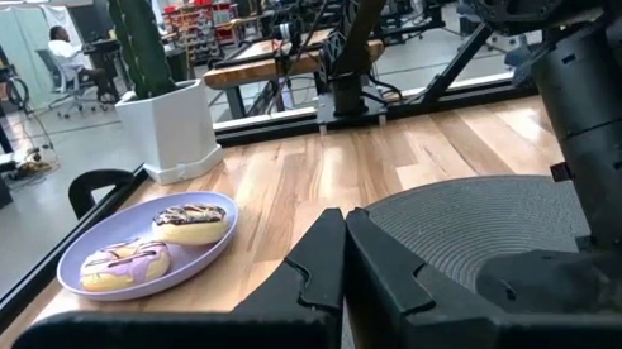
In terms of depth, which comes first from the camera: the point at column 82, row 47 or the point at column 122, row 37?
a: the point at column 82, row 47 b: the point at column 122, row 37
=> b
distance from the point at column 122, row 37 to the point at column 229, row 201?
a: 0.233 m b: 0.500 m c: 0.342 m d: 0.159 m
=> c
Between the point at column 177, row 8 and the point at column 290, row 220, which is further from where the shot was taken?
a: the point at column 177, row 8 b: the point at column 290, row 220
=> a
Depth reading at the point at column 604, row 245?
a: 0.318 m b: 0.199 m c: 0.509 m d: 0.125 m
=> b
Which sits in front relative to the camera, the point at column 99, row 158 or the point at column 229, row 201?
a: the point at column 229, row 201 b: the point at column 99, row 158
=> a
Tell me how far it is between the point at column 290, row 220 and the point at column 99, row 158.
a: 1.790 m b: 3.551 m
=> b
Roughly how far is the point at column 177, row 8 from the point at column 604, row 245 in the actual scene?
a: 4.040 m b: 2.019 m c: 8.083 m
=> a
